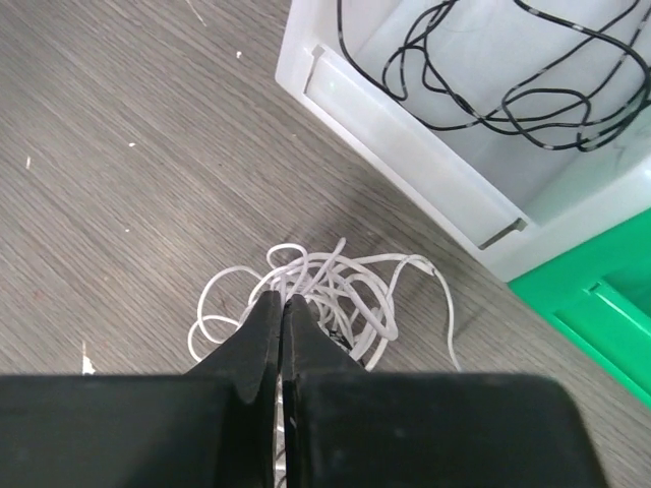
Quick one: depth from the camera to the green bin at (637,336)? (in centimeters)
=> About 14.7 centimeters.
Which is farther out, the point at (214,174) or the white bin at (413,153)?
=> The point at (214,174) is farther.
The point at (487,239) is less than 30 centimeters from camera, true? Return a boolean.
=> true
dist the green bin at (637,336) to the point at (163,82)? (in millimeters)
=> About 226 millimeters apart.
